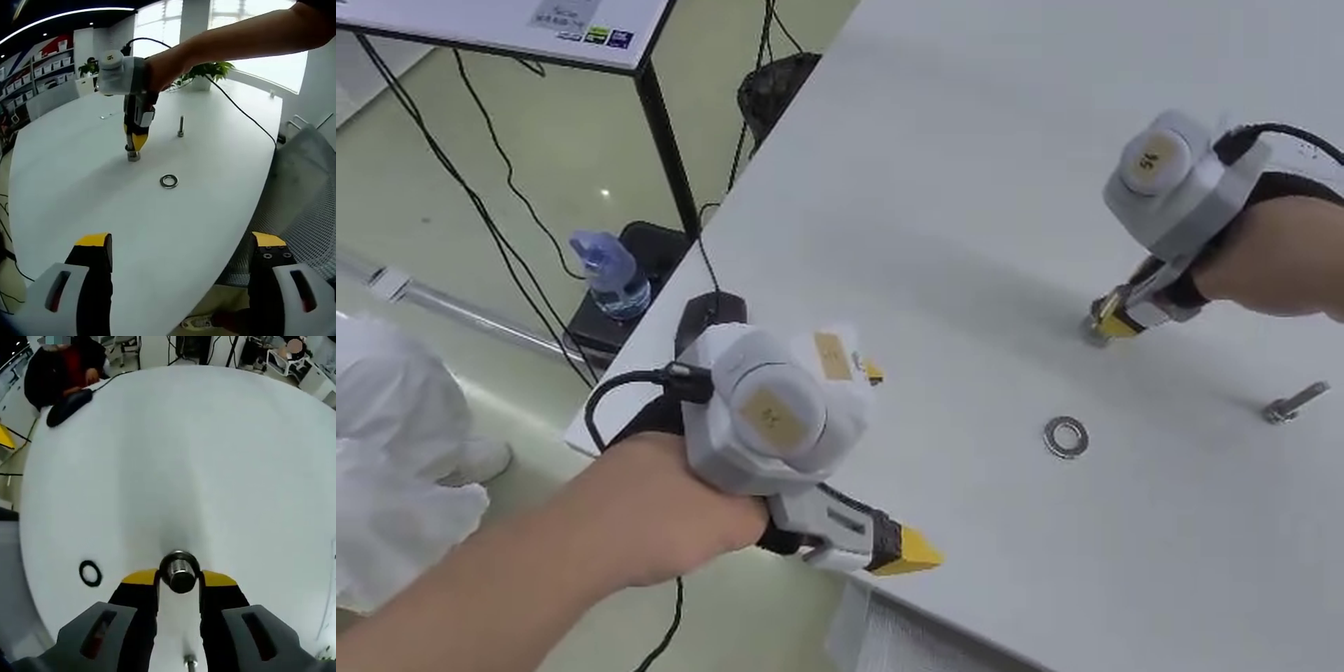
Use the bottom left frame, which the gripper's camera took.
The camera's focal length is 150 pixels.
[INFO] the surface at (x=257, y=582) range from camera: 13.7 cm
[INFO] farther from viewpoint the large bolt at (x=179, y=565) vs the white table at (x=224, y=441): the white table
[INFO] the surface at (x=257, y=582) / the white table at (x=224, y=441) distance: 18.4 cm
